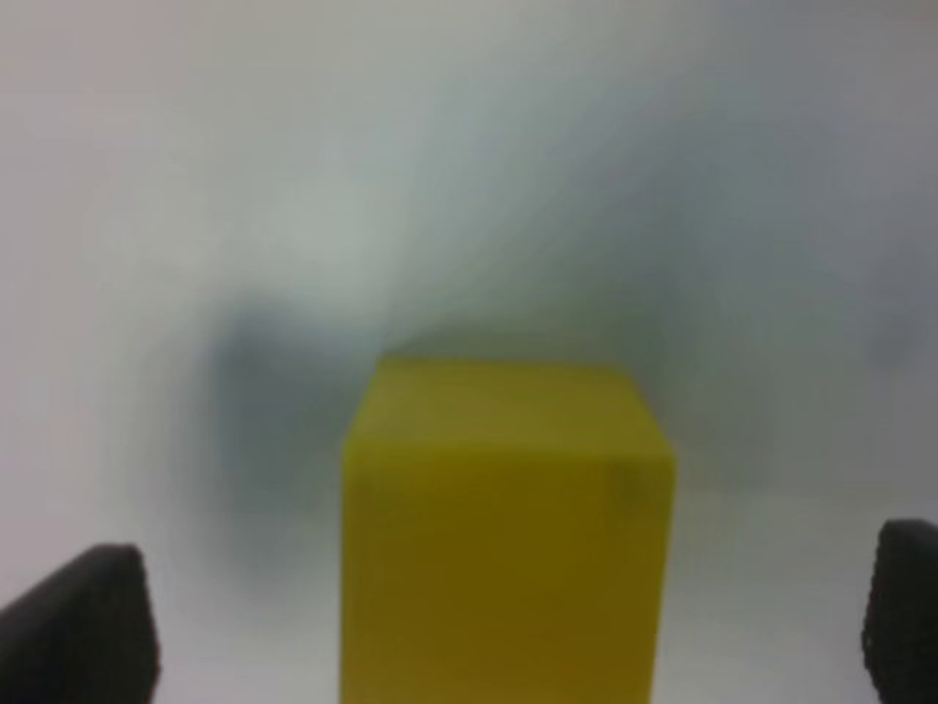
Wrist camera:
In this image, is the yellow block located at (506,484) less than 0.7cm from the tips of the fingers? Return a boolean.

false

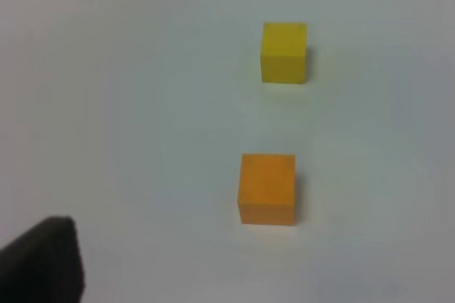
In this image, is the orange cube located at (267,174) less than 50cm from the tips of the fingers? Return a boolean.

true

